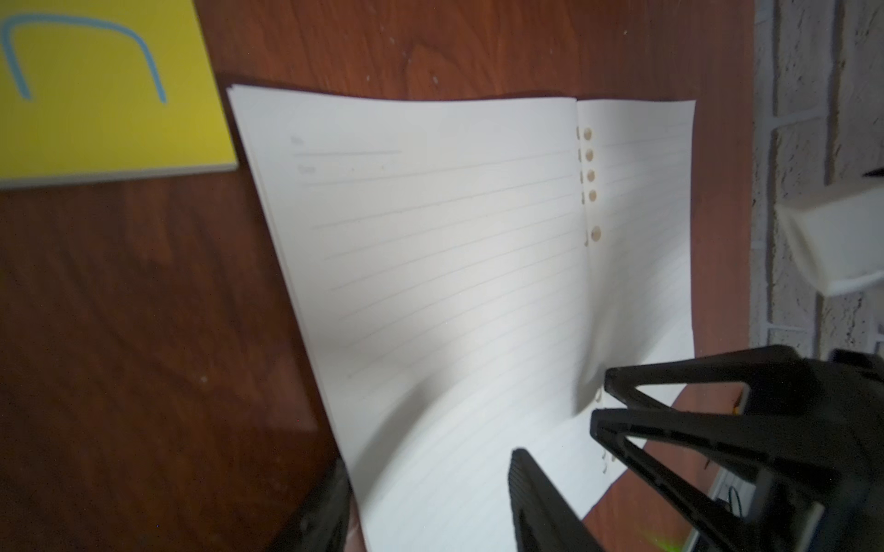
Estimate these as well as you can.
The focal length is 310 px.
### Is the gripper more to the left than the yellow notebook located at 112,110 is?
no

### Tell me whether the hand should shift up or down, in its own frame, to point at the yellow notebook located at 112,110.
up

